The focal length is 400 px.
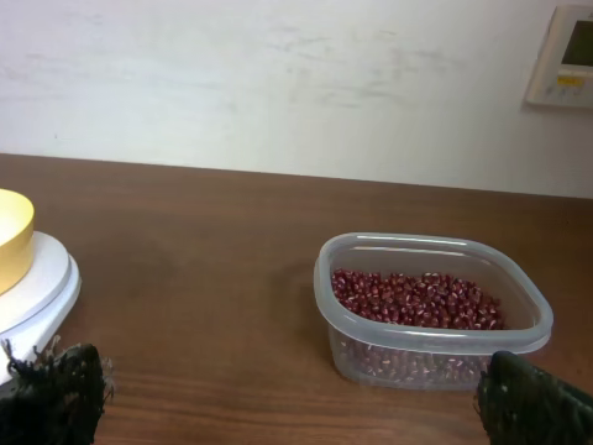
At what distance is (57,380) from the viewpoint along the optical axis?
0.078m

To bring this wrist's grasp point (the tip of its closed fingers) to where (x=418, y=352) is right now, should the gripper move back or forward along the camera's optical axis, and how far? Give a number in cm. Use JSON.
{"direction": "forward", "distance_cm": 16.7}

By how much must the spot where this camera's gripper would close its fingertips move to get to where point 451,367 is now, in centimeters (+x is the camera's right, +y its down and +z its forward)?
(10.6, 6.4, 17.8)

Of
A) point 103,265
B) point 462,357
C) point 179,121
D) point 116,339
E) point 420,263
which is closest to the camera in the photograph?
point 462,357

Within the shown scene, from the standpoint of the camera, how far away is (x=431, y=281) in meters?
0.340

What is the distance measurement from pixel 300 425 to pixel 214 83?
1.510 ft

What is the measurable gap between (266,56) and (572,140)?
0.473 meters

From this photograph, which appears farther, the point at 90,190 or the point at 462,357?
the point at 90,190

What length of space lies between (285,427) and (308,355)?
0.209 ft

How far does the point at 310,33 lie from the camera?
0.531m

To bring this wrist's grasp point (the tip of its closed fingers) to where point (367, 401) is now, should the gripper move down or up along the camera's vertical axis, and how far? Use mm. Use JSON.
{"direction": "down", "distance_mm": 93}

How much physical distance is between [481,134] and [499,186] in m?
0.098

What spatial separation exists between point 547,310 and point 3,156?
0.724m

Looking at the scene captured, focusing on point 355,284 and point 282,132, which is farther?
point 282,132

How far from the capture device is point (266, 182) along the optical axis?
599 millimetres

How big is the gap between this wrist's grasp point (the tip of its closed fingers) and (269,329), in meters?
0.253

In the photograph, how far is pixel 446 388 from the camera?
28.9 cm

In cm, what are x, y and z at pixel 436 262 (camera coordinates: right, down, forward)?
(12.1, 3.5, 34.4)

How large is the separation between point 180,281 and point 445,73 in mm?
446

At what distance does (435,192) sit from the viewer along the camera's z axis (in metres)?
0.616

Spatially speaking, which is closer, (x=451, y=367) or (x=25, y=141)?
(x=451, y=367)

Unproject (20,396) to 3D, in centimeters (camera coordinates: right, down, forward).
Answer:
(-4.8, 3.0, 6.8)

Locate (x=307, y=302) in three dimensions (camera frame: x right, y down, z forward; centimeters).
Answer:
(1.0, 7.4, 37.4)

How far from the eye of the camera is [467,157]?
61.6cm

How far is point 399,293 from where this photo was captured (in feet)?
1.071

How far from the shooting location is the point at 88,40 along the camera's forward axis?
1.757 feet

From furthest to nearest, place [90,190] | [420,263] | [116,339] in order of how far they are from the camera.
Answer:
[90,190]
[420,263]
[116,339]
